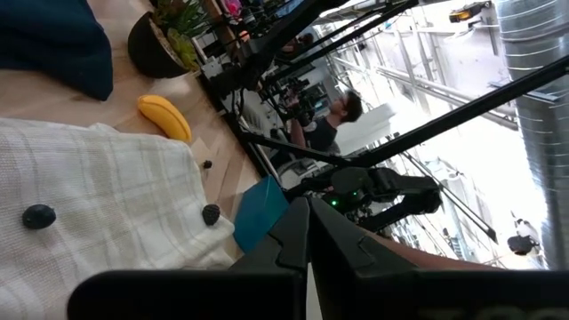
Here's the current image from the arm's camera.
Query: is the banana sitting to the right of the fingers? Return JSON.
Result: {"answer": false}
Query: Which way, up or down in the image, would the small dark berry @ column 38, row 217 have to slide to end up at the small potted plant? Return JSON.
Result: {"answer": "up"}
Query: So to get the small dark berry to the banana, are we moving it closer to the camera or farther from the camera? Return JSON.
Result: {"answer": "farther"}
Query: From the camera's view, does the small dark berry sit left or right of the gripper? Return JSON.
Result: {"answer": "left"}
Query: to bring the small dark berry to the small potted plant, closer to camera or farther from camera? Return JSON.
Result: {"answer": "farther"}
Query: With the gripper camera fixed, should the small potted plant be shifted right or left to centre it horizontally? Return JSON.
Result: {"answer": "right"}
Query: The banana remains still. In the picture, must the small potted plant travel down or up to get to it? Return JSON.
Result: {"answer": "down"}
